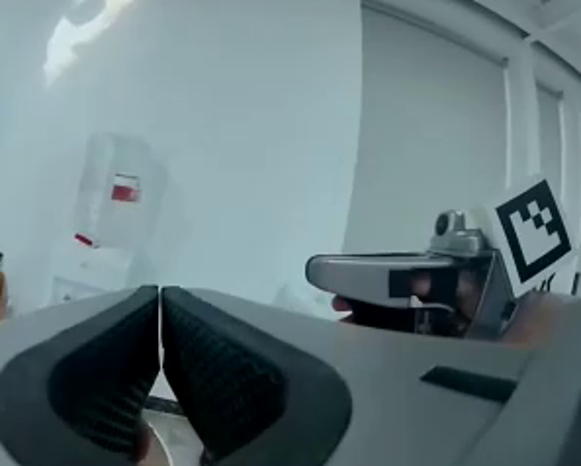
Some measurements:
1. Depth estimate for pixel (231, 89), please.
127.7 centimeters.
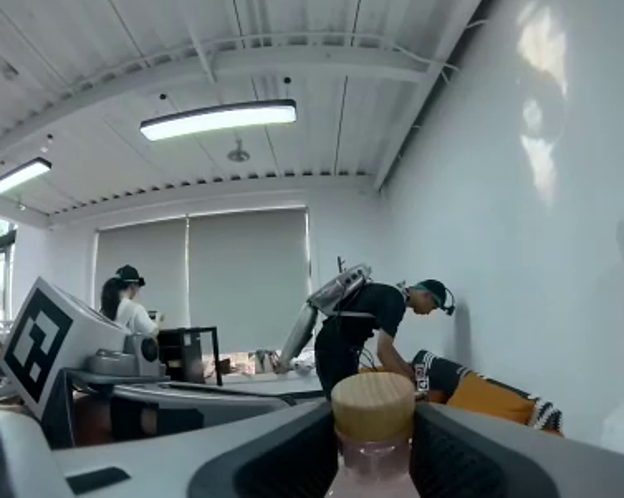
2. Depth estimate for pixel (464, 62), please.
122.3 centimeters.
